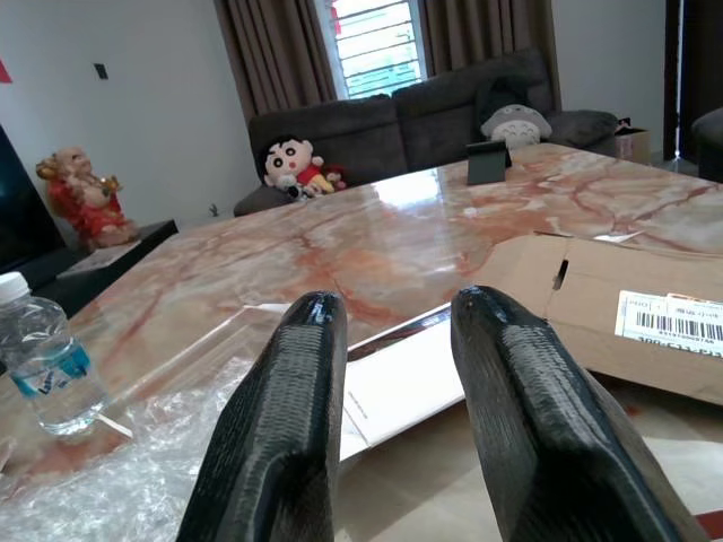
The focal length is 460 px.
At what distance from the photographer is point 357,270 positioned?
0.553 m

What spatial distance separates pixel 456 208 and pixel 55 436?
55.5cm

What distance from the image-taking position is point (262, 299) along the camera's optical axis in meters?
0.539

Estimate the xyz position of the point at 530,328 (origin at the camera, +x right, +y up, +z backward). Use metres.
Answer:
(0.027, -0.009, -0.072)

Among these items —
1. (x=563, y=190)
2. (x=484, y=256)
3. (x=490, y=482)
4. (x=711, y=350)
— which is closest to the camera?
(x=490, y=482)

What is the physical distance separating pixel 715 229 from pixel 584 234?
0.380 feet

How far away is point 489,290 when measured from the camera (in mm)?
93

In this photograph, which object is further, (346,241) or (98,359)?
(346,241)

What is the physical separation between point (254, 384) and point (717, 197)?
610 millimetres

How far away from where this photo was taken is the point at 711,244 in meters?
0.412

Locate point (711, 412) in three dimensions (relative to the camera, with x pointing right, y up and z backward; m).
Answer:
(0.190, -0.078, -0.245)

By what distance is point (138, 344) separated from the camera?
51.1 centimetres

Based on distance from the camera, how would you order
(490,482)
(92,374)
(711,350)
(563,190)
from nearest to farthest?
(490,482) → (711,350) → (92,374) → (563,190)

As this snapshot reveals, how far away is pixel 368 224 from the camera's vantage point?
2.376ft

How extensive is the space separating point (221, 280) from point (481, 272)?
0.403 metres

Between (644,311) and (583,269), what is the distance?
5.5cm

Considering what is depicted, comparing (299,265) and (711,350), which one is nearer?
(711,350)

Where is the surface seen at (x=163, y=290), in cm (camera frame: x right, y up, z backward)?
(-29.4, -3.1, -66.7)

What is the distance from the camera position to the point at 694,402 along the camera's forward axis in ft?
0.832

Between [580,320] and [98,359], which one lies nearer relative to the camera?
[580,320]

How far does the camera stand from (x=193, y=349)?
459mm

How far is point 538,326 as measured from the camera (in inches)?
2.85

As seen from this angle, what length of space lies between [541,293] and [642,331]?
0.215 feet
